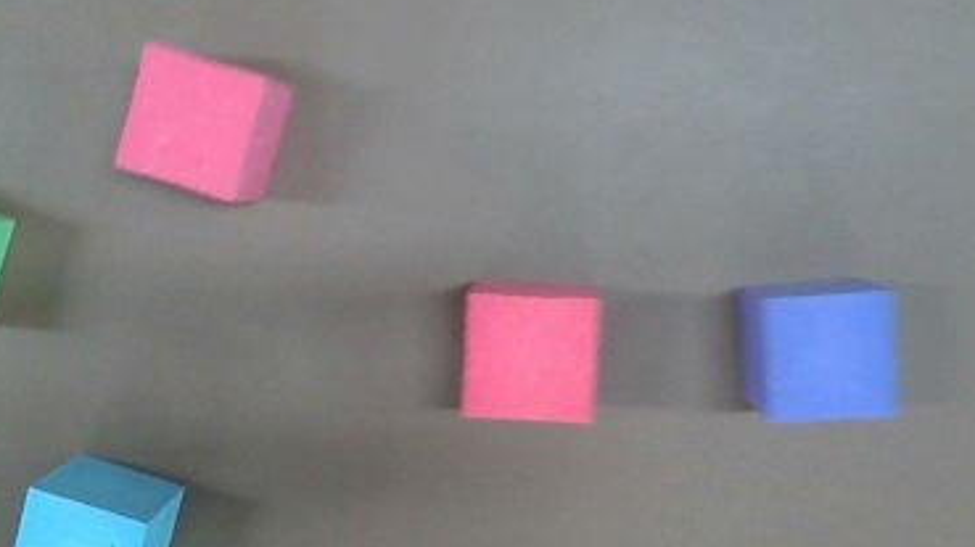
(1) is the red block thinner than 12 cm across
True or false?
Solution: true
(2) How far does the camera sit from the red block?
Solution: 48.0 cm
